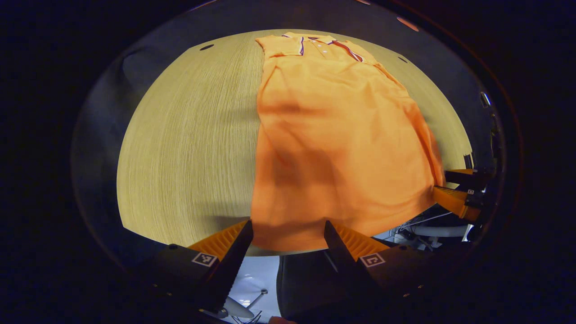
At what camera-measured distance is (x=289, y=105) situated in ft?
0.568

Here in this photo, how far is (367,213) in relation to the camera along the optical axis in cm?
14.2

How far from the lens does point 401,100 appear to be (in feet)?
0.601

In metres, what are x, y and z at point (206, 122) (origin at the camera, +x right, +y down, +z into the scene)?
(-0.113, -0.066, 0.169)

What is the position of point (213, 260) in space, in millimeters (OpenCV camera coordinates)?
(-46, 68, 61)

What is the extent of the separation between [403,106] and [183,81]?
461 mm

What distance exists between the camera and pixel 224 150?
16.1 centimetres

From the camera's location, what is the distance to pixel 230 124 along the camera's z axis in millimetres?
169

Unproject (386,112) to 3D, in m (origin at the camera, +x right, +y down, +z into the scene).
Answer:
(0.158, -0.095, 0.177)

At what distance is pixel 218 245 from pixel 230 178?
8.7 cm

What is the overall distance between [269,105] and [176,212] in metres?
0.202

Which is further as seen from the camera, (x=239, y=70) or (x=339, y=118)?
(x=239, y=70)

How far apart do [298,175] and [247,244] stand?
98 millimetres

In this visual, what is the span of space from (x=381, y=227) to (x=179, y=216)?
0.262 metres

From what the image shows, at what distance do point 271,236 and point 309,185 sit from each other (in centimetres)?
7.7

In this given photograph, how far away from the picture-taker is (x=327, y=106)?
0.174 m

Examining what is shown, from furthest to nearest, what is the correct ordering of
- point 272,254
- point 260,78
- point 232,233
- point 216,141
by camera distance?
point 260,78 → point 216,141 → point 272,254 → point 232,233

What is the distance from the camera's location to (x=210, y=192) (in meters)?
0.147

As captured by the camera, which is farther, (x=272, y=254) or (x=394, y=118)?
(x=394, y=118)

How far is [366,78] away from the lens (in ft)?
0.641

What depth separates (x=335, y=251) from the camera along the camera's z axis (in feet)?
0.320

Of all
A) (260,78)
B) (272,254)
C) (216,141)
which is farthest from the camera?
(260,78)

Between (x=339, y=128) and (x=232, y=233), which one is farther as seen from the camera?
(x=339, y=128)
